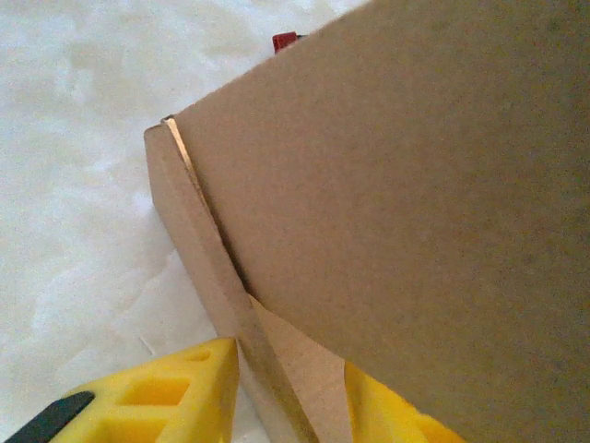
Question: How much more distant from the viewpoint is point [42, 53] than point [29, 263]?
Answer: Around 1.0 inches deeper.

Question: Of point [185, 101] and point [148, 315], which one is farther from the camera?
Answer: Point [185, 101] lies farther out.

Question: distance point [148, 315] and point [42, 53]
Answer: That's roughly 4.4 inches.

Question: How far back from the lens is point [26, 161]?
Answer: Somewhere near 4.9 inches.

